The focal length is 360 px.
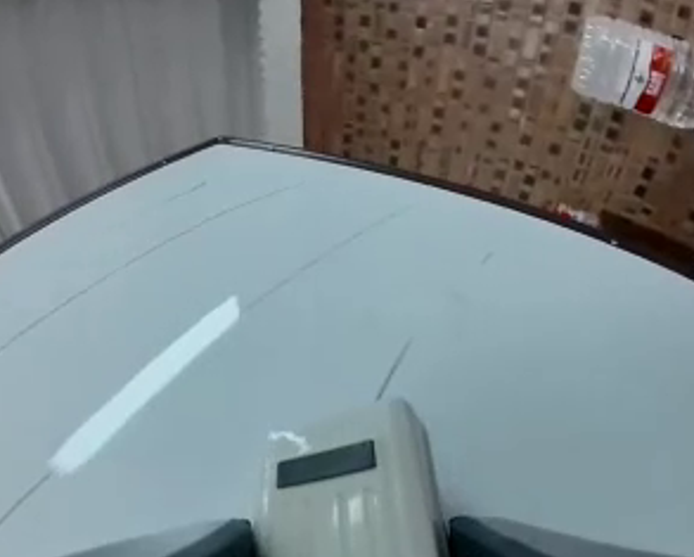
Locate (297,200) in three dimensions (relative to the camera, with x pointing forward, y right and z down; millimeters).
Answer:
(359, -49, -79)

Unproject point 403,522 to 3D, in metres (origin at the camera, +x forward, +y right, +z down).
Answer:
(0.077, 0.015, 0.062)

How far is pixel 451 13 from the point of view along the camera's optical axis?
131.3 centimetres

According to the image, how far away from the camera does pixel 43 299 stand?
0.238 meters

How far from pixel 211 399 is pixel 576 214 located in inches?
67.50

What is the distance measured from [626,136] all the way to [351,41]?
125.0 centimetres

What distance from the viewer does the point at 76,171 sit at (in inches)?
54.72

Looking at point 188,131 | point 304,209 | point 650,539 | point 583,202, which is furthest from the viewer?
point 188,131

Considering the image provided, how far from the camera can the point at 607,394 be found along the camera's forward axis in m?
0.178

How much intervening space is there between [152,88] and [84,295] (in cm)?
182.0

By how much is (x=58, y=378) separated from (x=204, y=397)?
10.2 centimetres

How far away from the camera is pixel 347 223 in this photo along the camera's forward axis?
321 mm

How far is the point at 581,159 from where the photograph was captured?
4.348ft

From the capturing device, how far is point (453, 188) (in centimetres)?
39.0

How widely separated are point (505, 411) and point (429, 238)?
0.562ft

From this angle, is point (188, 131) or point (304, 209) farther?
point (188, 131)

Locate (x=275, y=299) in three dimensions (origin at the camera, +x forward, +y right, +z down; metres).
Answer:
(0.237, -0.048, 0.014)

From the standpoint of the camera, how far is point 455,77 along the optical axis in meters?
1.448

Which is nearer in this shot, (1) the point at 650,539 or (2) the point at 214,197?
(1) the point at 650,539

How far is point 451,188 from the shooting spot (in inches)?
15.34

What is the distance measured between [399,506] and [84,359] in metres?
0.212

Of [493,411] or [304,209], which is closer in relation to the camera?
[493,411]

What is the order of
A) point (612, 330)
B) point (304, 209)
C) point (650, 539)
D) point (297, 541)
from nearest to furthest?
1. point (297, 541)
2. point (650, 539)
3. point (612, 330)
4. point (304, 209)
